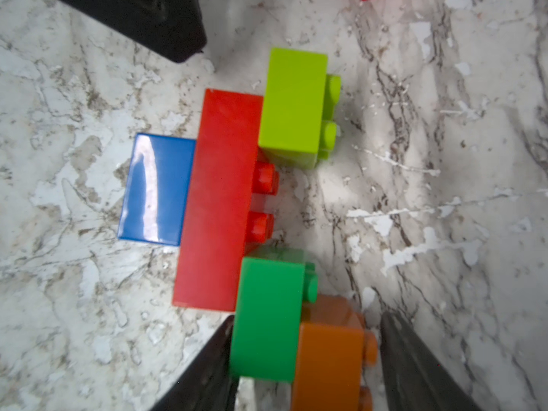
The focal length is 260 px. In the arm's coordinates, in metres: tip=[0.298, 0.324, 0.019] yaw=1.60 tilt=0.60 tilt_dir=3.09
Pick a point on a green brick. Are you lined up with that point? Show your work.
Green brick: at (278, 283)
Spot straight below the gripper: (308, 331)
Offset right in the image: about -0.010 m
Offset up in the image: about 0.020 m
Image right, in the arm's axes = (cos(yaw), sin(yaw)) = (cos(1.60), sin(1.60)) = (-0.029, 1.000)
Image up, in the arm's axes = (-sin(yaw), cos(yaw)) = (-1.000, -0.029)
Move = offset right * image right + offset up * image up = -0.010 * (-0.029, 1.000) + 0.020 * (-1.000, -0.029) = (-0.020, -0.011) m
Target = tip + move = (0.298, 0.324) + (-0.020, -0.011) = (0.278, 0.313) m
Length of the move = sqrt((-0.020)^2 + (-0.011)^2) = 0.023 m
Lined up (within 0.02 m)? 0.023 >= 0.02, so no
